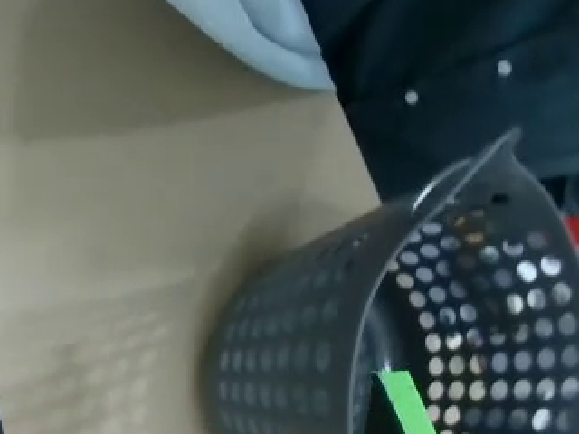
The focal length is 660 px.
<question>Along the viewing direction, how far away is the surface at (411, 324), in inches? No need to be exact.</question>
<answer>21 inches</answer>
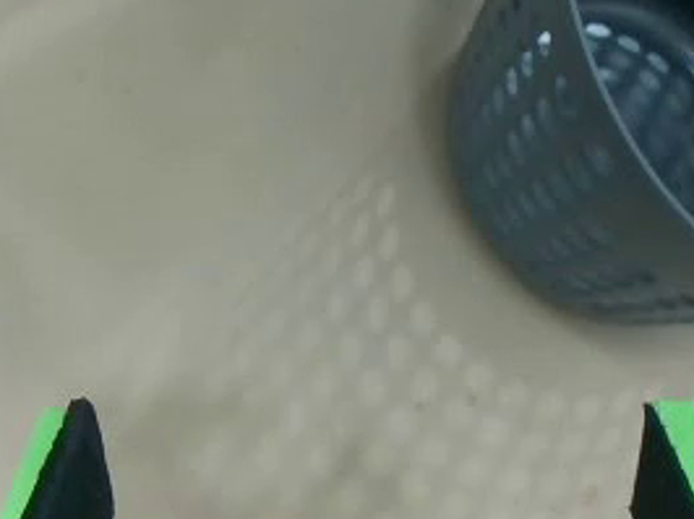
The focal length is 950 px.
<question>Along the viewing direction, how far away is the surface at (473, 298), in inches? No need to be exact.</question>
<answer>18 inches</answer>
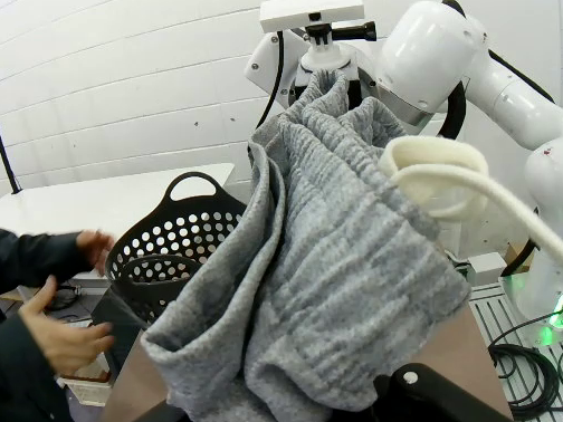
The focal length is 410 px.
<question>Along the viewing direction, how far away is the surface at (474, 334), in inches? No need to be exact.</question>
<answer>23 inches</answer>
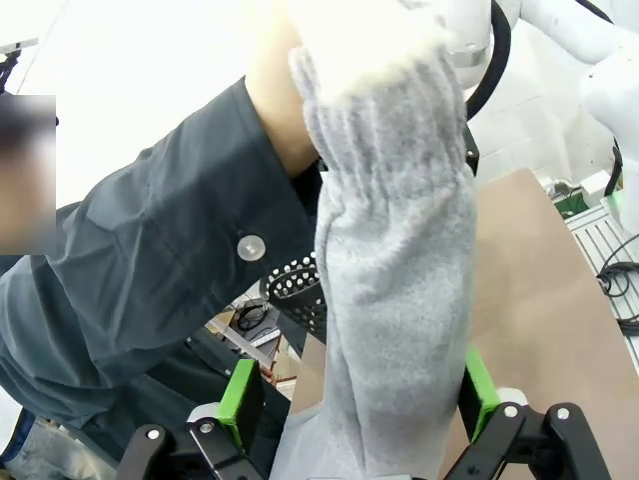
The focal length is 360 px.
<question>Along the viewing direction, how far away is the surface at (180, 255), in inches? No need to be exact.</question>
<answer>5 inches</answer>
